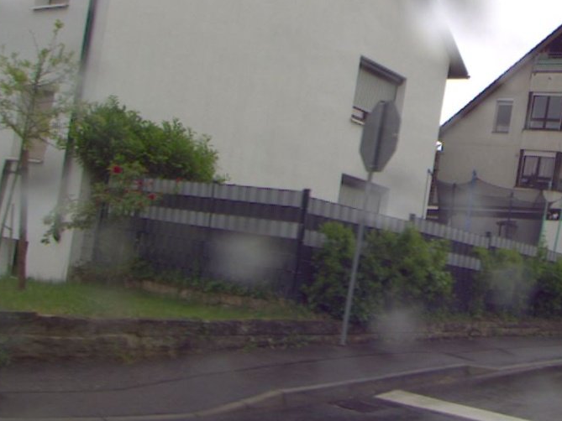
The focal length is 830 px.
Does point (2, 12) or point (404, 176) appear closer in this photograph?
point (2, 12)

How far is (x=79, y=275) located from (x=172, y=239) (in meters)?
1.65

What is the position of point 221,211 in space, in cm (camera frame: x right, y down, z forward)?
(-78, 2, 1190)

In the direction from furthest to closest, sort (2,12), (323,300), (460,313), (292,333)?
1. (2,12)
2. (460,313)
3. (323,300)
4. (292,333)

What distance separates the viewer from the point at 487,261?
45.5 ft

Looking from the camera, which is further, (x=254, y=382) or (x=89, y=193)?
(x=89, y=193)

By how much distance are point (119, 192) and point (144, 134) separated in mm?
1858

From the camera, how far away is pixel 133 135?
1414 cm

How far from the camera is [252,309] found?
11.0 m

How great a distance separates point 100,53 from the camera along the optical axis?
584 inches

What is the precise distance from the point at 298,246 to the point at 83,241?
5.15m

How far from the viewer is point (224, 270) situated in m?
11.7

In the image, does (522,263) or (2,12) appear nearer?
(522,263)

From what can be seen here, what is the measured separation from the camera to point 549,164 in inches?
1491

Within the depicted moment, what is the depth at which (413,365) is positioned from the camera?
987 cm

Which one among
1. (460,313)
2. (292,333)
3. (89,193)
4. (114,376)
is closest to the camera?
(114,376)

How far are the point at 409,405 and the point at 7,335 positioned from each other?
152 inches

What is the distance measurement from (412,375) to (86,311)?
11.7 ft

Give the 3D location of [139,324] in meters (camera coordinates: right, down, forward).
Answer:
(-1.37, 1.10, 8.53)

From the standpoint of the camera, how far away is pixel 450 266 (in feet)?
44.8

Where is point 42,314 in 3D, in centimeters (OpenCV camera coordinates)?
(-218, 96, 825)

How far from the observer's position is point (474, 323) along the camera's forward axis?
525 inches

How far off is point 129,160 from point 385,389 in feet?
22.5
